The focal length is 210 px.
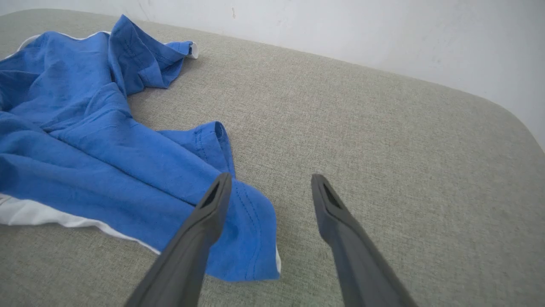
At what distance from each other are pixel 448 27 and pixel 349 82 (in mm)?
256

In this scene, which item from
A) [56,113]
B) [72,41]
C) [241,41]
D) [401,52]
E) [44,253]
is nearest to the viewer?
[44,253]

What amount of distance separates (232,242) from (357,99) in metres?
0.222

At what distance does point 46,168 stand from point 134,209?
73 mm

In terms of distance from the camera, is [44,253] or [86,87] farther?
[86,87]

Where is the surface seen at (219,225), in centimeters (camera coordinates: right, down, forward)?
(-2.1, 3.0, 8.5)

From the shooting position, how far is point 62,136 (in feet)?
0.548

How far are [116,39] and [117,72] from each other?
37mm

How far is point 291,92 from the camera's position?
0.259 metres

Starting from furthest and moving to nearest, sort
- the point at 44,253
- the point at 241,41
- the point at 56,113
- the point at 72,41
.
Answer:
the point at 241,41 → the point at 72,41 → the point at 56,113 → the point at 44,253

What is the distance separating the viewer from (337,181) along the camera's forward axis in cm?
18.3

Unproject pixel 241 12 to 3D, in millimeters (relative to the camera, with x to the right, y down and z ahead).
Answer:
(-66, -312, 464)

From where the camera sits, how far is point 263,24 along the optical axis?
0.468m

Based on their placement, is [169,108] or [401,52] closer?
[169,108]

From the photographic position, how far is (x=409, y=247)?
0.512ft

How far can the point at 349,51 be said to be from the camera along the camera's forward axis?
0.453 metres

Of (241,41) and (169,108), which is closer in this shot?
(169,108)

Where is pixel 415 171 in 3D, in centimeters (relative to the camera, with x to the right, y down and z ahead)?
(13.8, 1.8, 19.8)

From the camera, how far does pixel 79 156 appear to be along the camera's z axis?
0.159 m

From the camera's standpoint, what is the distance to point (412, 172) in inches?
7.72

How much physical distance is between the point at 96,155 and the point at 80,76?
108 mm

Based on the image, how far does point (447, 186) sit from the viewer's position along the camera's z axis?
191mm

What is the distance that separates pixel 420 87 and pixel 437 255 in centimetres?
26.0
